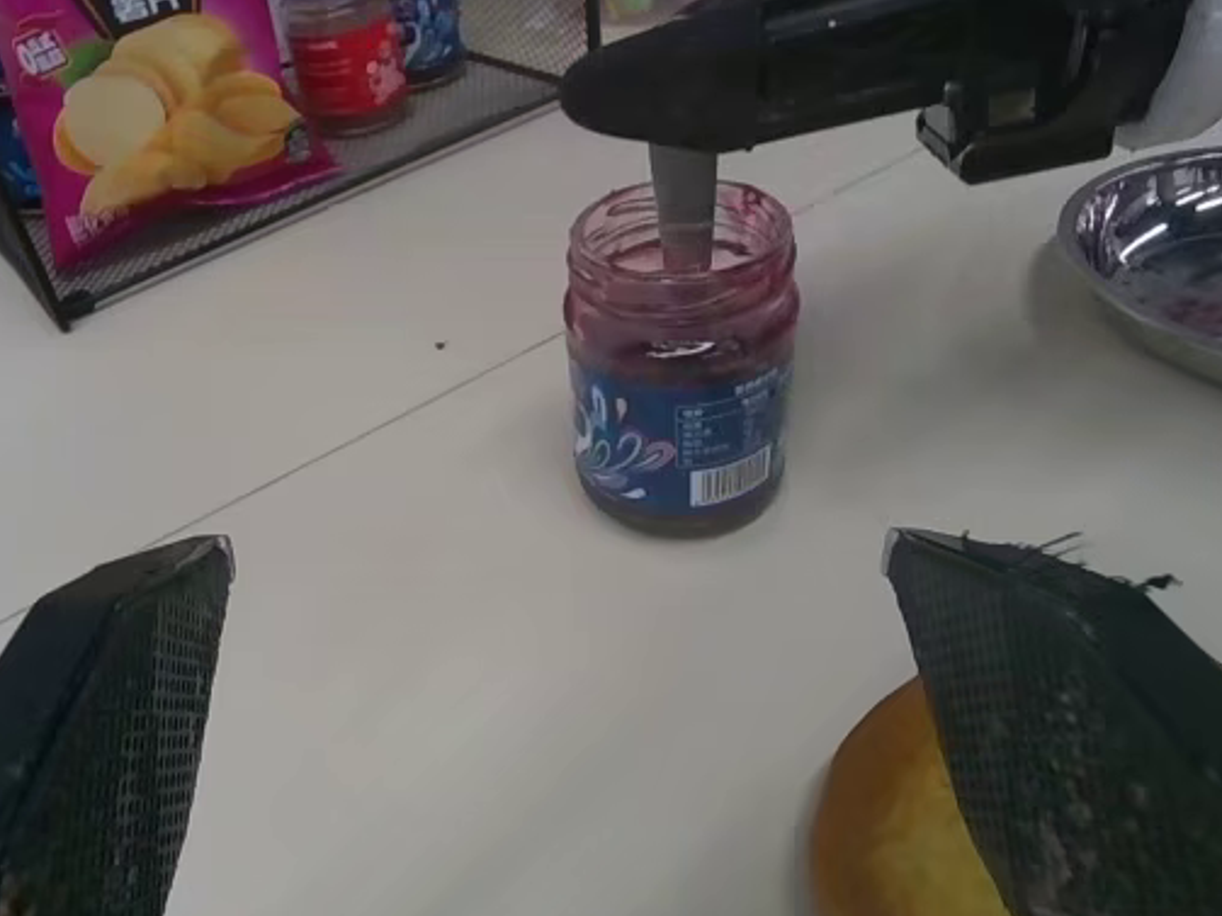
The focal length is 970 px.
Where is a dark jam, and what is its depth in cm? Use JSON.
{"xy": [642, 302], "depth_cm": 21.8}
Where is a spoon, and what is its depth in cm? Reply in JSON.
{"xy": [681, 202], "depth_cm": 22.9}
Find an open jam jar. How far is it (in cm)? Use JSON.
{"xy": [681, 355], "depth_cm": 22.2}
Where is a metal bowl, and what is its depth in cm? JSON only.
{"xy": [1179, 253], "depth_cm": 32.0}
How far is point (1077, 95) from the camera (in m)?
0.209
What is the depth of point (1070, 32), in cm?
20.1
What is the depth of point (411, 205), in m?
0.447
